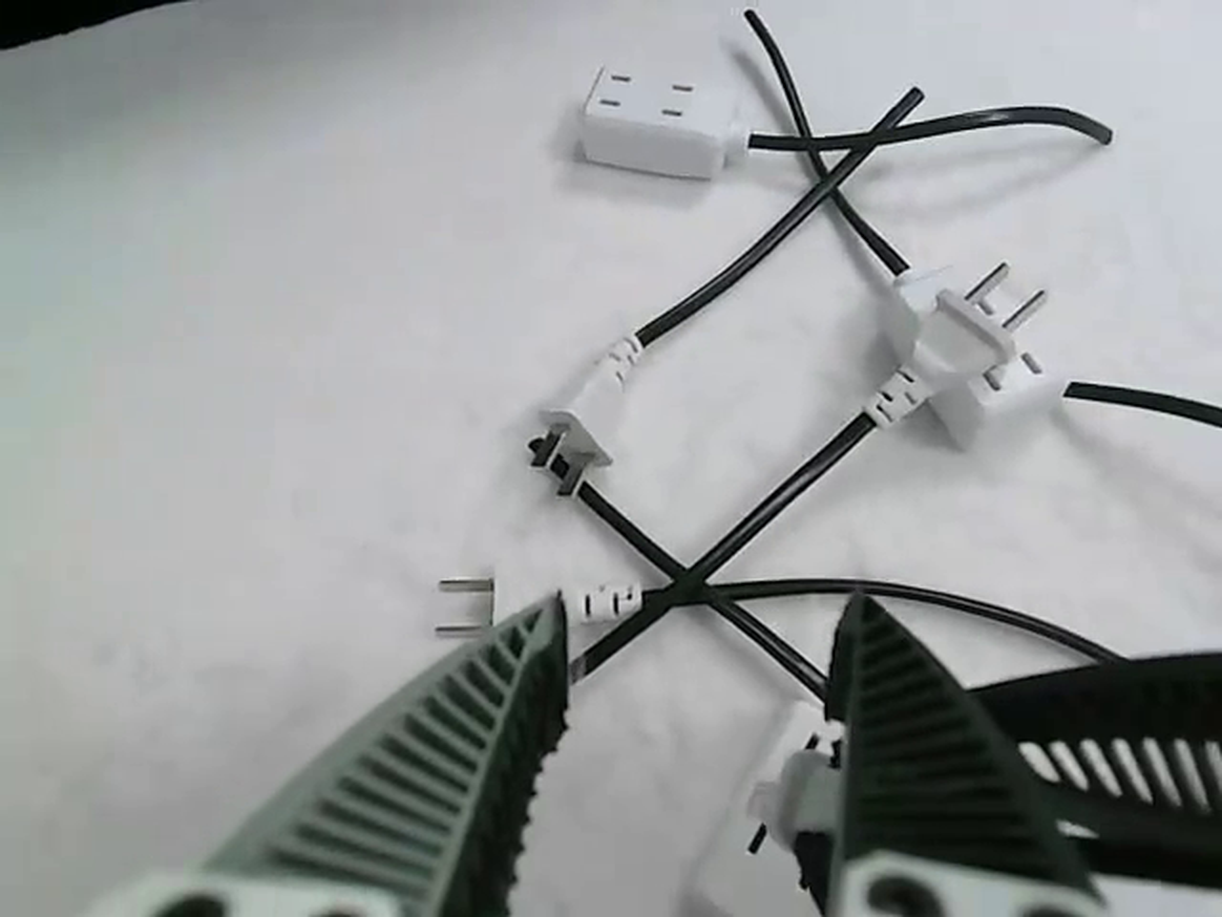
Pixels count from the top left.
> check: width of the white outlet socket at pixel [659, 119] < 47mm?
[a] Yes
[b] No
a
> For the white outlet socket at pixel [659, 119] and the socket block at pixel [1011, 400], whose distance to the camera is larger?
[a] the white outlet socket
[b] the socket block
a
> Can you estimate how long the white outlet socket at pixel [659, 119] is?
[a] 58mm
[b] 36mm
a
